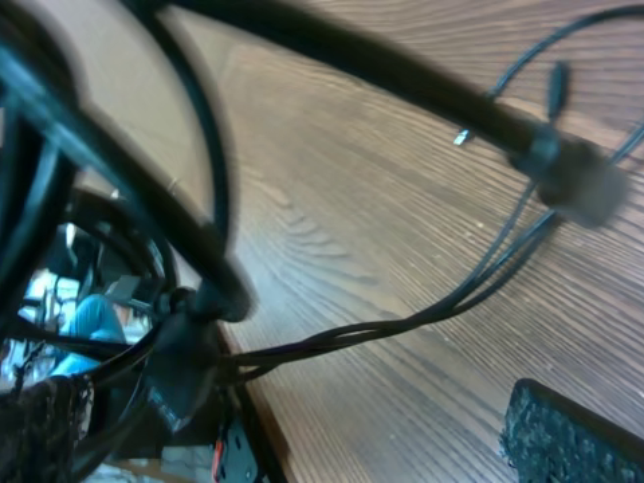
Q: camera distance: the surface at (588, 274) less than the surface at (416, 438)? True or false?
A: True
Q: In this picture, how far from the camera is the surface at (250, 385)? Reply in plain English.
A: Depth: 49.0 cm.
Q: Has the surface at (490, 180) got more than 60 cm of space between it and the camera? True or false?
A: False
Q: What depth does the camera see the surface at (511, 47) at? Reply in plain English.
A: Estimated at 31.5 cm.
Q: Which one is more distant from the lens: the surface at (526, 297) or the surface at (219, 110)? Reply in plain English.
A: The surface at (219, 110) is the farther one.
